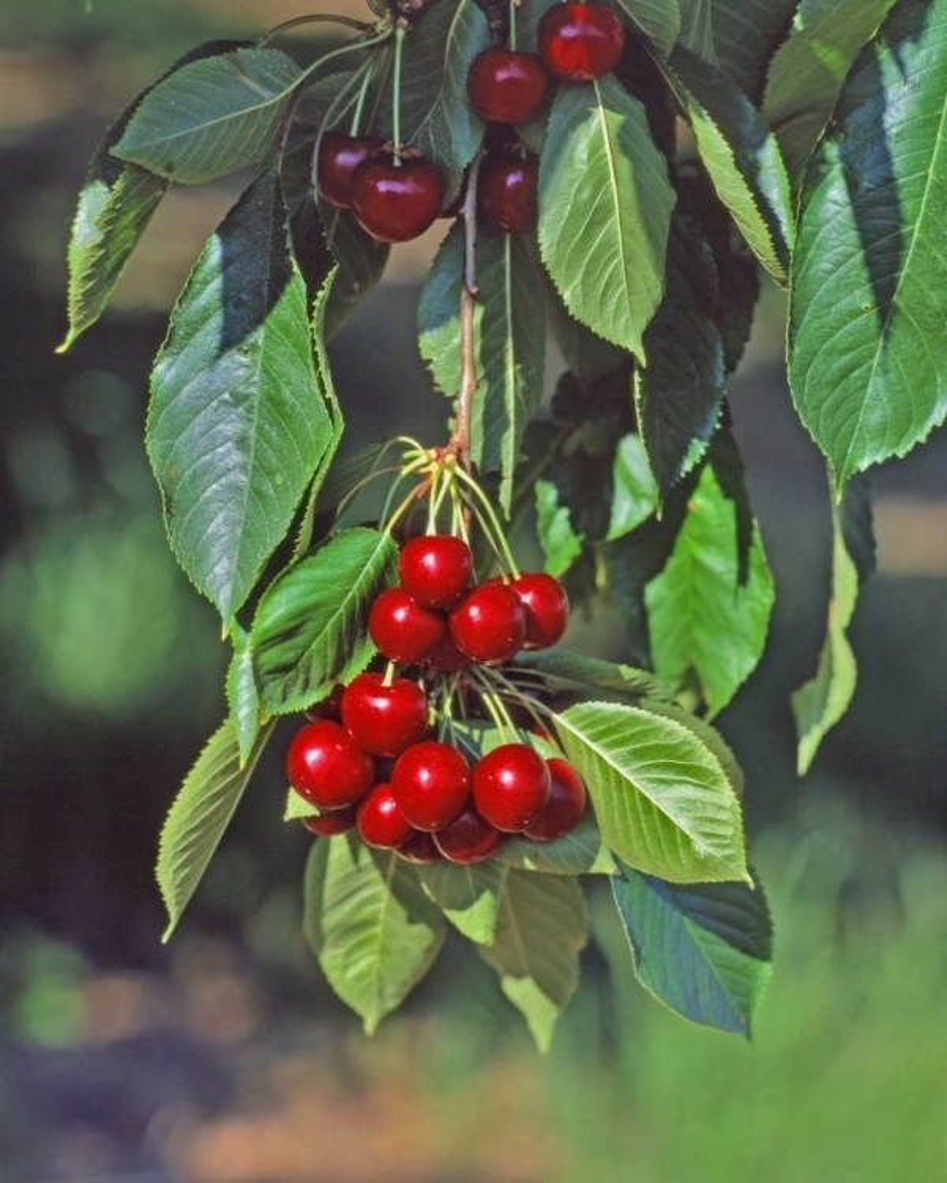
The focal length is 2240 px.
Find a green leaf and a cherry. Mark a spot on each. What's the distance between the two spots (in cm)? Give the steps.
Green leaf: at (239, 401), depth ~ 55.9 cm
Cherry: at (512, 786), depth ~ 55.9 cm
Gap in the image plane ~ 11.8 cm
Depth gap = 55.9 - 55.9 = 0.0 cm
Distance = sqrt(gap in the image plane**2 + depth gap**2) = sqrt(11.8**2 + 0.0**2) = 11.8 cm
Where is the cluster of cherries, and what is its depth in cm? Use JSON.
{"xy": [393, 721], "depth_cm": 56.2}
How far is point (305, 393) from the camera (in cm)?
55.5
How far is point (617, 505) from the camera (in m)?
0.686
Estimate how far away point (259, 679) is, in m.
0.542
